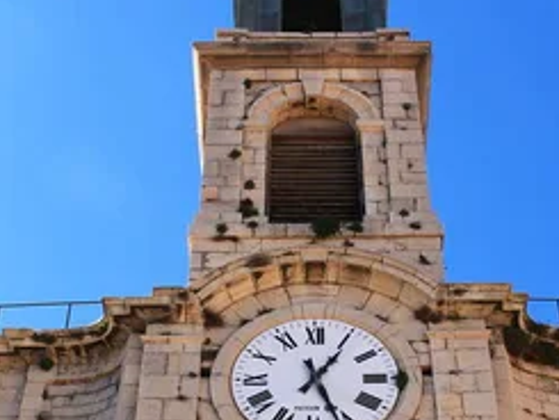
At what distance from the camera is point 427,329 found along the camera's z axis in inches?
642

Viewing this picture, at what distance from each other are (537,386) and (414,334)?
63.2 inches

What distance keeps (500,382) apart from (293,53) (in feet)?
21.3

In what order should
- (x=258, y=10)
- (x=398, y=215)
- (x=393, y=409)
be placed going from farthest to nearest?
(x=258, y=10)
(x=398, y=215)
(x=393, y=409)

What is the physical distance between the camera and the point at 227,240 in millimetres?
17954

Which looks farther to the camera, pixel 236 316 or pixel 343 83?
pixel 343 83

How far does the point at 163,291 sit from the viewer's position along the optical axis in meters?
16.6

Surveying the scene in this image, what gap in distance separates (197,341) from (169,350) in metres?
0.32

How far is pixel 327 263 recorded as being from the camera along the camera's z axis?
16.8 m

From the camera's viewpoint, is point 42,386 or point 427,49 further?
point 427,49

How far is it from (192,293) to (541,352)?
4.05m

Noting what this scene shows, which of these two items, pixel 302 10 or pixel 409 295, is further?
pixel 302 10

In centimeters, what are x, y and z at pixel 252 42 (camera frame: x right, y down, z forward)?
(-38, -232, 2059)

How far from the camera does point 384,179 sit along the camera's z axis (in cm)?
1897

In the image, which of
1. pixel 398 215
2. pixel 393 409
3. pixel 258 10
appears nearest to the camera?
pixel 393 409

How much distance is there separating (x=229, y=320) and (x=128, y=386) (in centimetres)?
141

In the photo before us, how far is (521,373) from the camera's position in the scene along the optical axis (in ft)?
54.6

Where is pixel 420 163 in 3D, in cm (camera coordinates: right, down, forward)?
(183, -60, 1910)

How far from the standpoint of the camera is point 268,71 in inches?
810

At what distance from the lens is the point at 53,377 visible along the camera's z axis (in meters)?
16.9

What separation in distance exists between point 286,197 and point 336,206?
0.67 m

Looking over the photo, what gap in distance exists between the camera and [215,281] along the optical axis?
16663 millimetres

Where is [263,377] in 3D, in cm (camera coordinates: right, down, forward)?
(-17, 181, 1584)
